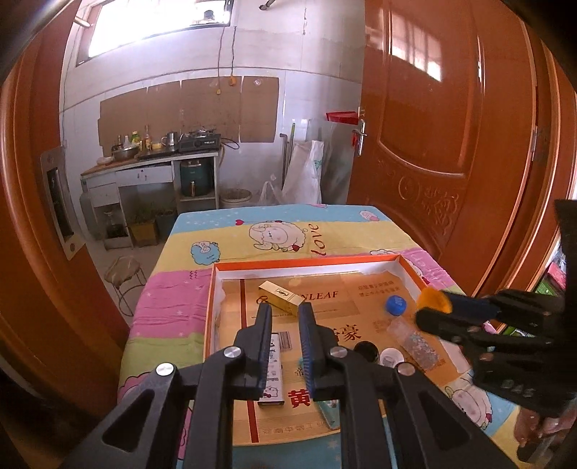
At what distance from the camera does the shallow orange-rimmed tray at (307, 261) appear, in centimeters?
That's 31.5 centimeters.
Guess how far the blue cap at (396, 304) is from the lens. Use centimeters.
The camera is 26.9 centimeters from the blue cap at (396, 304).
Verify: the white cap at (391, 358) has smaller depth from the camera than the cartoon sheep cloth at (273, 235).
Yes.
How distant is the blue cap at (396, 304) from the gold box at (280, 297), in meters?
Approximately 0.157 meters.
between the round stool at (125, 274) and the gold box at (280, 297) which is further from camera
It would be the round stool.
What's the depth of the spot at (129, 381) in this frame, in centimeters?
15.9 centimeters from the camera.
